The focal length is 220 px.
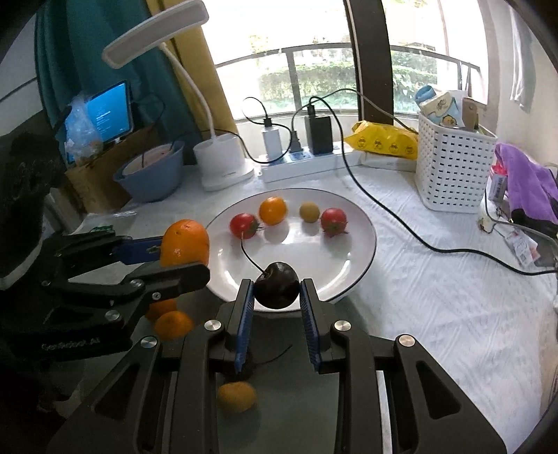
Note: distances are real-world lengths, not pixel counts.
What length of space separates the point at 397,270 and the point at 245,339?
0.540 feet

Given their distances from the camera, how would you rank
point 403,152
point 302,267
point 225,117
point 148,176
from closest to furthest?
point 302,267 → point 403,152 → point 148,176 → point 225,117

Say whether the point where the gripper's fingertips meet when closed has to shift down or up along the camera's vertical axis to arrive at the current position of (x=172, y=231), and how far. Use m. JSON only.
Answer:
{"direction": "up", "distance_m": 0.035}

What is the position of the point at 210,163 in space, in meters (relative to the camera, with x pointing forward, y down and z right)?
(0.378, -0.123, -0.123)

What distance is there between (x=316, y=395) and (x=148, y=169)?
1.262 ft

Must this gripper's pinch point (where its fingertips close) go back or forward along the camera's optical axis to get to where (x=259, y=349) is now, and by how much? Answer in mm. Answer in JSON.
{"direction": "forward", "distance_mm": 22}

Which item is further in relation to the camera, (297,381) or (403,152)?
(403,152)

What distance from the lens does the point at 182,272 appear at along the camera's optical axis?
11.6 cm

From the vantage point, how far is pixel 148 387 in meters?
0.043

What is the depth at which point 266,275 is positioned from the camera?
0.382ft

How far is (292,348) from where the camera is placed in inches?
5.82

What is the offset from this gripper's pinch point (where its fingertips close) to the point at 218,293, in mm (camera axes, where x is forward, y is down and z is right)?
(29, 14, -46)

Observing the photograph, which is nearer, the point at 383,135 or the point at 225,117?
the point at 383,135

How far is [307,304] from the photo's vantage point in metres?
0.095

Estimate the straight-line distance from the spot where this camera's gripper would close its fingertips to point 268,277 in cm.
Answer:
1.8

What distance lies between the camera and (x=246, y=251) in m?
0.232

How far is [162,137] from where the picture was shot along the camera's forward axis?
484mm

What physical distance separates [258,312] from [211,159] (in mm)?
316

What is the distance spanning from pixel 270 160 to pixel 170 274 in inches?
11.40

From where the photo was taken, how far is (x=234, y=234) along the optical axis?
24.4cm

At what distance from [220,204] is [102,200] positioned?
0.297 meters

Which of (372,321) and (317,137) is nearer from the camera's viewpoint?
(372,321)

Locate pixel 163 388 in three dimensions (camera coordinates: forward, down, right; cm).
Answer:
(5.4, 5.8, -4.1)

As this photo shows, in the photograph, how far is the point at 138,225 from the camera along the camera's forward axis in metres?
0.329

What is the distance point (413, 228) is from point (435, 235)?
0.029 meters

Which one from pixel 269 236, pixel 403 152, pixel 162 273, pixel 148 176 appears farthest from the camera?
pixel 148 176

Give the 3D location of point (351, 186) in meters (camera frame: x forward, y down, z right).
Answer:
(0.303, -0.064, 0.112)
